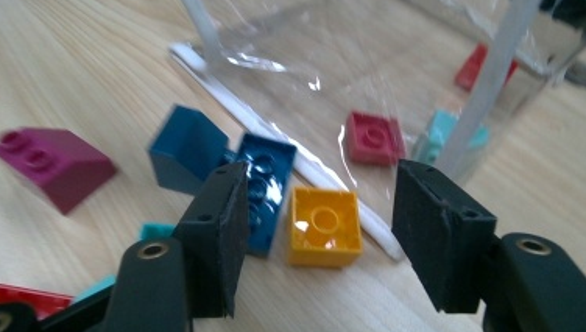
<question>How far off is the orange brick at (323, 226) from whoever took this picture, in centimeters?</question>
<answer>16.1 cm</answer>
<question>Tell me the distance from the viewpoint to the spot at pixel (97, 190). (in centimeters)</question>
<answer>17.1 cm</answer>
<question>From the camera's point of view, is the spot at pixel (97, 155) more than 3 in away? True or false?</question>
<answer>True</answer>
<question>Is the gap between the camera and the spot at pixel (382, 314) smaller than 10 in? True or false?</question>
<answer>True</answer>
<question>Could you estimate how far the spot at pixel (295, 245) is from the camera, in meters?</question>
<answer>0.146 m</answer>
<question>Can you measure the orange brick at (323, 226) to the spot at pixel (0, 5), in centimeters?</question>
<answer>27.5 cm</answer>
